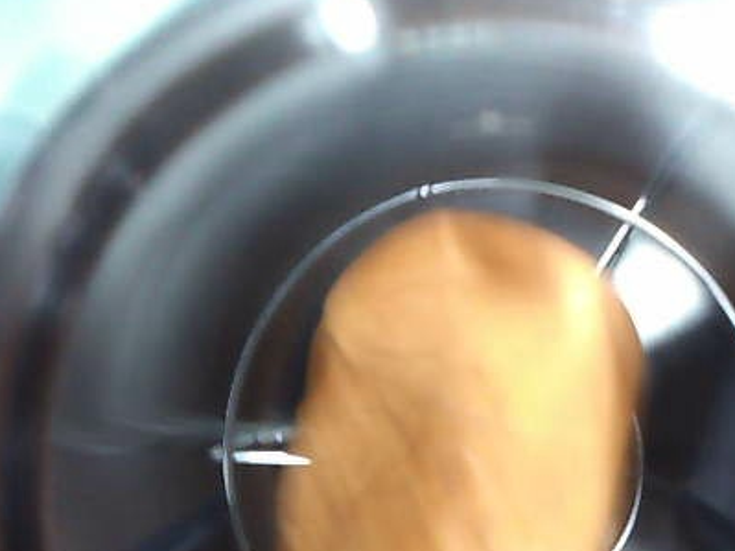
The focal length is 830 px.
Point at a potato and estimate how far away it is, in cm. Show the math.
Position in the image: (454, 492)
Edges: (281, 473), (613, 532)
Size in the image = √((613 - 281)² + (532 - 473)²) = 337 px
Real size ≈ 4.7 cm
Distance from the camera = focal length · real size / size in the image = 830 · 4.7 / 337 = 11.6 cm
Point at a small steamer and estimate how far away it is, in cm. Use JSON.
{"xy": [11, 441], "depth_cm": 12.2}
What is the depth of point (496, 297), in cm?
11.7
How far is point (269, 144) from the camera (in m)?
0.129
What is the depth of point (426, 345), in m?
0.116
